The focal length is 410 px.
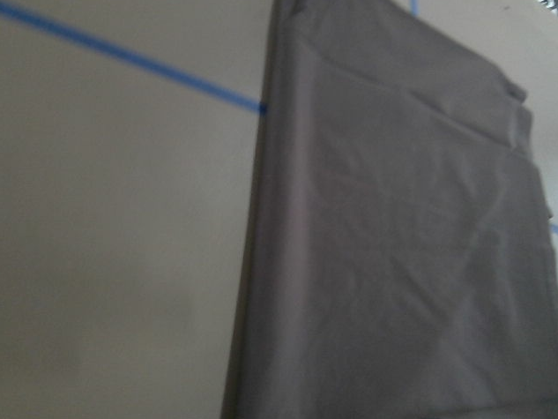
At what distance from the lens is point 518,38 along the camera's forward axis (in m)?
0.558

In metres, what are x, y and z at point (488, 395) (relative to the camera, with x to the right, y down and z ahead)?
(0.168, 0.149, 0.325)

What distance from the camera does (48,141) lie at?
22.0 centimetres

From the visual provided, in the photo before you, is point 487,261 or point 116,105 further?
point 487,261

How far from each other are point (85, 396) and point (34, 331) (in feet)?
0.128

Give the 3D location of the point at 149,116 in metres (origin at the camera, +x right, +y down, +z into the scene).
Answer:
(-0.080, -0.057, 0.253)

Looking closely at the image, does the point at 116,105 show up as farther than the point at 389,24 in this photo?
No

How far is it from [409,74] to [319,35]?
0.350 ft

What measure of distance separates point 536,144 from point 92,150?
1.617ft

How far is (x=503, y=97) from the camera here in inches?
19.07

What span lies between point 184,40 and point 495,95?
372 millimetres

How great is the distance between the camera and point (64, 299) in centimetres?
20.2

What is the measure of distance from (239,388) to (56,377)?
93 millimetres

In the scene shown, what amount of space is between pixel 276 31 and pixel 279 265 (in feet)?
0.620

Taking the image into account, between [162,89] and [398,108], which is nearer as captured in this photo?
[162,89]

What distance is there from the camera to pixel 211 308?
237 mm

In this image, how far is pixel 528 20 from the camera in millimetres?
593

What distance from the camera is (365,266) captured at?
30.1cm

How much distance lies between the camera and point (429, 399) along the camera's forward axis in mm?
295

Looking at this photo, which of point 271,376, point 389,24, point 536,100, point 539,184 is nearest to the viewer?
point 271,376

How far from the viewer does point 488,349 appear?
34.0 cm

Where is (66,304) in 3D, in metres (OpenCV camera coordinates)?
(-0.104, 0.047, 0.201)

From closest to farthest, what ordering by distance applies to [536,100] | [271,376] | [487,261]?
[271,376]
[487,261]
[536,100]
